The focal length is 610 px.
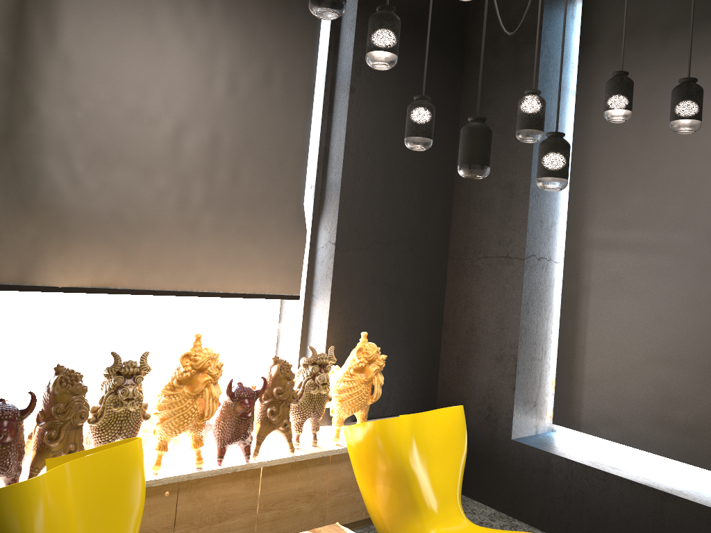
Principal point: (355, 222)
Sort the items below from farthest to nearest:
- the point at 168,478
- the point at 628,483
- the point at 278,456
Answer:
1. the point at 628,483
2. the point at 278,456
3. the point at 168,478

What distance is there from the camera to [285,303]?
427 cm

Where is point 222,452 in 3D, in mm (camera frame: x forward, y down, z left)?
(3044, 1145, 659)

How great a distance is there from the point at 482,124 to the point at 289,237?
78.1 inches

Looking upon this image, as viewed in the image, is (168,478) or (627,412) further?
(627,412)

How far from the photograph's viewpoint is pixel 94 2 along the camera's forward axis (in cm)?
320

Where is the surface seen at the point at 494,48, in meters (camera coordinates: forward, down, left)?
(4.57, -1.29, -1.03)

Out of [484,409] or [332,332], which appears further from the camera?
[484,409]

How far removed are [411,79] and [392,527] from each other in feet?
9.54

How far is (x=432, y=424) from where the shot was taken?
3105 millimetres

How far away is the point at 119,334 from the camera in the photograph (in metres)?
3.59

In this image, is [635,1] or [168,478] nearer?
[168,478]

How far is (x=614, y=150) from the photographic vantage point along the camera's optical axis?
422cm

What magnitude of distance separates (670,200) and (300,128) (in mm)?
2420

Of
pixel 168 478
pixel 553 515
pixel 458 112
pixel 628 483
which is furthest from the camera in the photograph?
pixel 458 112

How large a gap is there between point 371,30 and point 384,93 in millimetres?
1950

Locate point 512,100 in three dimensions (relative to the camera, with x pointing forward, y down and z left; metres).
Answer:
(4.39, -0.87, -1.13)

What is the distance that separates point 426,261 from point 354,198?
0.84 m

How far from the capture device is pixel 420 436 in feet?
9.83

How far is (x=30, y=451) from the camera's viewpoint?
9.14 ft

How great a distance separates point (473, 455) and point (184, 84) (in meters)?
3.14

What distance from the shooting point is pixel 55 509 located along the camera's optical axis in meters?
1.85

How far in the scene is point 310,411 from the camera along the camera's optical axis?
11.2 ft
